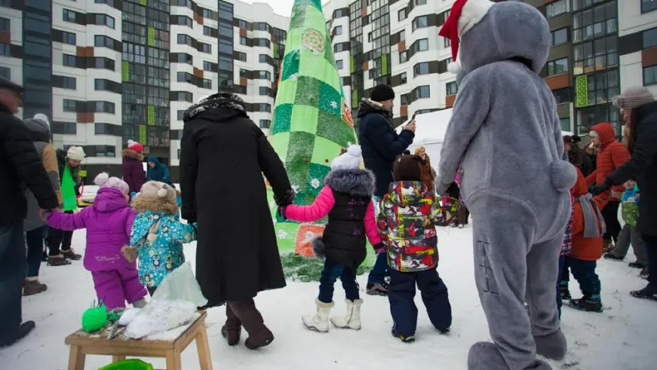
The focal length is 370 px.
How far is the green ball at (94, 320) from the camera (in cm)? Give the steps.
Opposite edges: (94, 306), (94, 331)
True size ≈ 12.4 cm
Apparent size = 331 − 306 = 25 px
Depth = focal length × true size ÷ apparent size = 370 × 12.4 ÷ 25 = 183.5 cm
